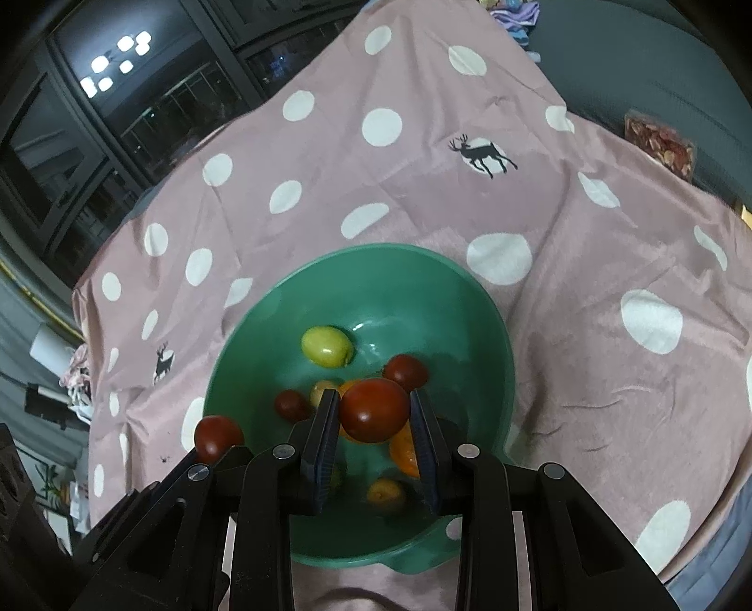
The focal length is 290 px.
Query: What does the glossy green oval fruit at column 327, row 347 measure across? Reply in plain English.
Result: The glossy green oval fruit at column 327, row 347 has a width of 0.045 m.
